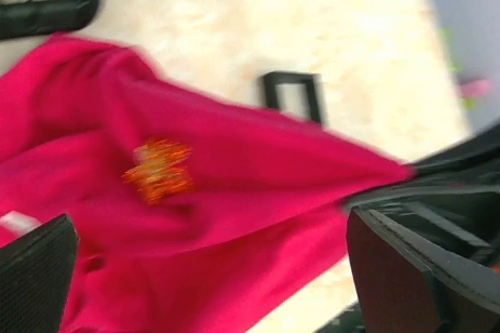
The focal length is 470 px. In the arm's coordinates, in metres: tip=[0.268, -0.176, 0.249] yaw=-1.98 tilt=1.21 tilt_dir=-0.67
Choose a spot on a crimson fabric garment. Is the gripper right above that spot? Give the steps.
Crimson fabric garment: at (191, 263)
Going straight down, the gripper lands at: (35, 254)
Gap right in the image ≈ 0.087 m
Gap up in the image ≈ -0.006 m
Image right, in the arm's axes = (cos(yaw), sin(yaw)) = (cos(-1.98), sin(-1.98)) = (-0.398, -0.917)
Image up, in the arm's axes = (-sin(yaw), cos(yaw)) = (0.917, -0.398)
Move = gap right × image right + gap up × image up = 0.087 × (-0.398, -0.917) + (-0.006) × (0.917, -0.398) = (-0.040, -0.077) m
Goal = tip + move = (0.268, -0.176) + (-0.040, -0.077) = (0.228, -0.253) m
Length of the move = √((-0.040)² + (-0.077)²) = 0.087 m
Lined up (within 0.02 m)? 0.087 ≥ 0.02, so no
